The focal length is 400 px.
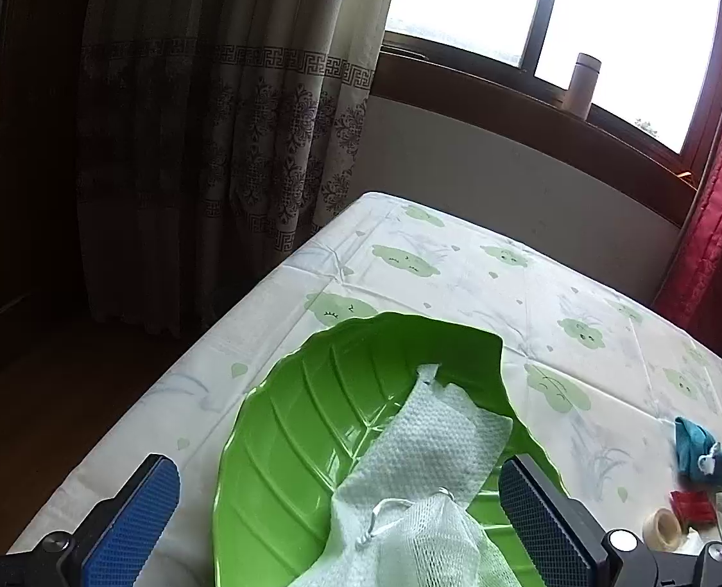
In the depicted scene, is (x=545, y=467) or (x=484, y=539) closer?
(x=484, y=539)

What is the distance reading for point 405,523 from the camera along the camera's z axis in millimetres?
151

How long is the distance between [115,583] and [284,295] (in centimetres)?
26.5

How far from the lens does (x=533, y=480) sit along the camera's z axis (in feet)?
0.285

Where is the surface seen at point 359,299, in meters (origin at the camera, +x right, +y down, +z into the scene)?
(-0.001, 0.005, 0.331)

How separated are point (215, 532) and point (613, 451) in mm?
291

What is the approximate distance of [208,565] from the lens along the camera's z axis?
13.8cm

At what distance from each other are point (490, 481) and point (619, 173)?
33.32 inches

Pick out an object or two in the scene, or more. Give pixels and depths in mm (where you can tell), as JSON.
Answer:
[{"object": "white paper towel", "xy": [423, 456], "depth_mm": 199}, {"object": "white mesh pouch", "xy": [442, 572]}, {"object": "green leaf-shaped tray", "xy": [275, 444], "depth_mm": 181}]

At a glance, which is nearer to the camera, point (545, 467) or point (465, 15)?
point (545, 467)

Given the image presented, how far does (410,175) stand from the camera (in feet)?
2.957

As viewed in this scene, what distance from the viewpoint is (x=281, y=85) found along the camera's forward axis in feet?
2.383

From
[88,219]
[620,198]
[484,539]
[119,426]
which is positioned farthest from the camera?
[88,219]

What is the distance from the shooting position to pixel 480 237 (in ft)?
1.674

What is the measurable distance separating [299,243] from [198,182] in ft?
1.045

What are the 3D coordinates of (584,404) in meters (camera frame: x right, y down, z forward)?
(0.191, 0.088, 0.287)

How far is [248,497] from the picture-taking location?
5.88 inches

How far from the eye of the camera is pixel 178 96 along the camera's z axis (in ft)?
2.540
